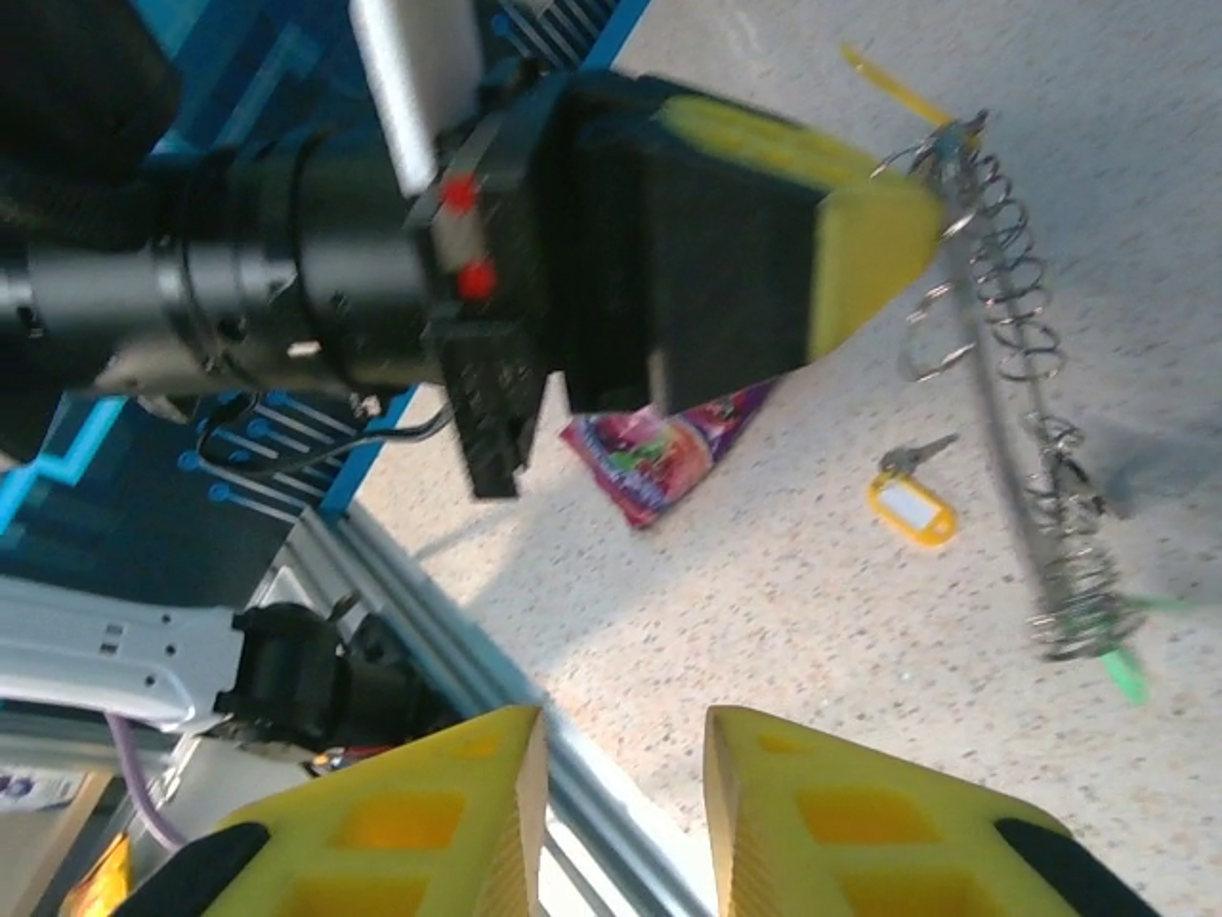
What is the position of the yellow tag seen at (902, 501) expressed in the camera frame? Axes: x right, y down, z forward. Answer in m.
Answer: (0.144, 0.018, 0.372)
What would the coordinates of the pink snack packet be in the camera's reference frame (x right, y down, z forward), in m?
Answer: (0.020, -0.005, 0.473)
